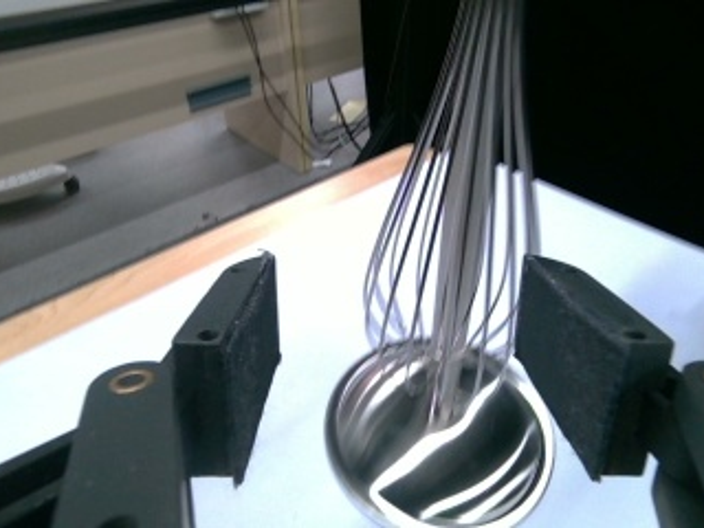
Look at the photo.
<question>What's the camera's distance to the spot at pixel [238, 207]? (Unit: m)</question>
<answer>Approximately 1.657 metres.</answer>
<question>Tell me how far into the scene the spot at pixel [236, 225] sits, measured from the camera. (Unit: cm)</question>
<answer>Approximately 52.8 centimetres.</answer>
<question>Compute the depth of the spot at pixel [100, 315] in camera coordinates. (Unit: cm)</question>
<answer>It's 42.8 centimetres away.</answer>
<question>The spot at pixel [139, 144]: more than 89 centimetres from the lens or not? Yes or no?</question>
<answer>yes</answer>
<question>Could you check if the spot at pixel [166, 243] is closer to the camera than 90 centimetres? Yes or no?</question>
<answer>no</answer>
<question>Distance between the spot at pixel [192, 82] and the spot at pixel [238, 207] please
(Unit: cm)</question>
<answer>Roughly 43.6 centimetres in a straight line.</answer>
